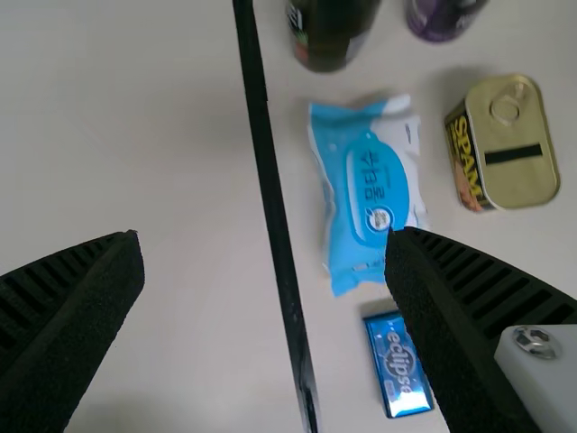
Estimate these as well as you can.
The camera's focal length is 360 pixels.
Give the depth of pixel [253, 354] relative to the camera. Depth: 31cm.
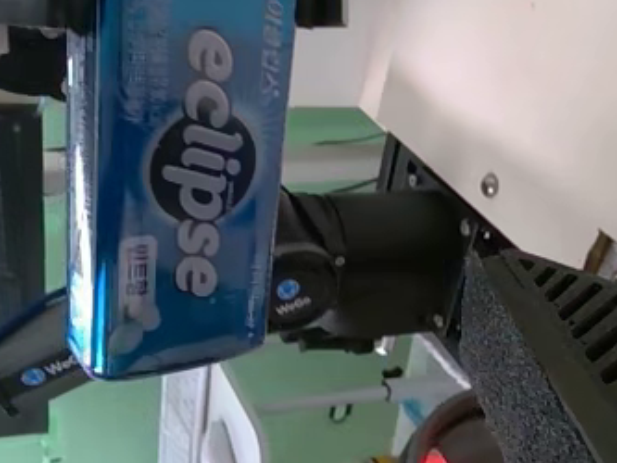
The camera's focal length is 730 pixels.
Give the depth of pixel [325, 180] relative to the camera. Depth: 123cm.
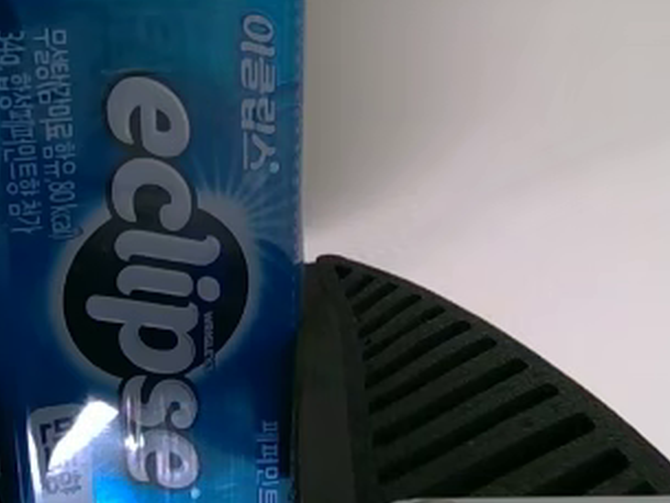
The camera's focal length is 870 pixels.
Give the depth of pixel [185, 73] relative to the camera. Depth: 9cm.
